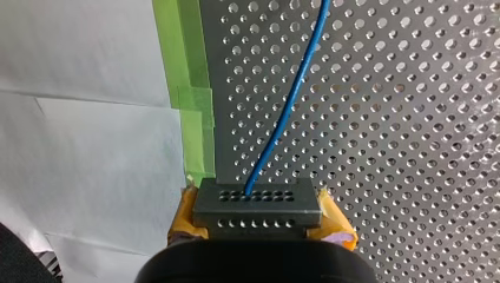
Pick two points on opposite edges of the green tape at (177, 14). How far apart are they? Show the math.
Actual size ≈ 4.6 cm
Edge pixels: (170, 93), (209, 87)
Apparent size = √((209 - 170)² + (93 - 87)²) = 39 px
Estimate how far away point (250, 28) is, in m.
0.35
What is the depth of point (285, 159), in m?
0.41
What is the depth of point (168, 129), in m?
0.42
